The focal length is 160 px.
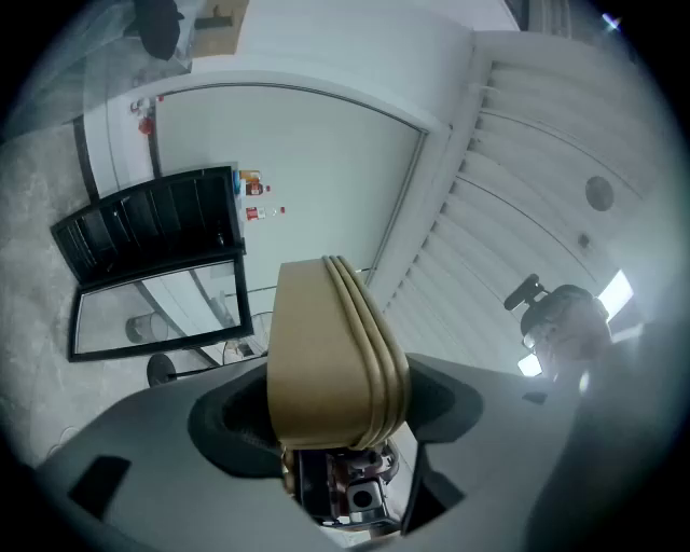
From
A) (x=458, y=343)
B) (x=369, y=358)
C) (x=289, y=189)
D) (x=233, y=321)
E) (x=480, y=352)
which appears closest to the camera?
(x=369, y=358)

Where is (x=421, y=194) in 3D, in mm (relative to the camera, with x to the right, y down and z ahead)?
(741, -774, 1373)

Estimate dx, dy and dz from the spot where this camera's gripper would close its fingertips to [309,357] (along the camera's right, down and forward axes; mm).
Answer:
(-28, -5, -20)

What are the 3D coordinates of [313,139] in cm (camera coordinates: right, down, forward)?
(-19.8, -89.9, 88.0)

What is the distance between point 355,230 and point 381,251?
535 millimetres

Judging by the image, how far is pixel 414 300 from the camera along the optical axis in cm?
203.7

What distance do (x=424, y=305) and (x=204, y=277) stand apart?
2123 millimetres

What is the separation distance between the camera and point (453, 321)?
1568mm

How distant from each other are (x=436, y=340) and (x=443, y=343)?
11.1 cm

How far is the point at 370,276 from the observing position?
2.260 metres

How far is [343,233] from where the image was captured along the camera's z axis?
5.103ft

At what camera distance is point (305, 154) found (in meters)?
0.934

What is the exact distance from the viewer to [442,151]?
1.082 metres

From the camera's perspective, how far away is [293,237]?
4.472 ft

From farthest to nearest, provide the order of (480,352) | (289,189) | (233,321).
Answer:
(480,352) → (289,189) → (233,321)

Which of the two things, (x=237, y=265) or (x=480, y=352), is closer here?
(x=237, y=265)

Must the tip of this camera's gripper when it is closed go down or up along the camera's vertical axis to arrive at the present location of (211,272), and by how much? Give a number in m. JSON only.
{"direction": "up", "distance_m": 0.067}

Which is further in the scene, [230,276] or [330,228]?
[330,228]

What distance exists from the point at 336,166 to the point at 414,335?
223.6 cm

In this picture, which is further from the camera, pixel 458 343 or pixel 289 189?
pixel 458 343

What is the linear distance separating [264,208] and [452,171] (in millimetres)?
1599

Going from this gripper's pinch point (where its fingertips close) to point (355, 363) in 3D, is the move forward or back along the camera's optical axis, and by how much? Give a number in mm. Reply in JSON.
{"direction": "back", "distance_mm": 25}

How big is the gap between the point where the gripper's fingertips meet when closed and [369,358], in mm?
26

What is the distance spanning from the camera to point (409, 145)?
3.718 ft

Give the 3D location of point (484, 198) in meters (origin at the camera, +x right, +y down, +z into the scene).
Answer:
(1.222, -0.665, 1.068)

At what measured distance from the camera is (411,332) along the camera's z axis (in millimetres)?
2173

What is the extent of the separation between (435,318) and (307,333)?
2083mm
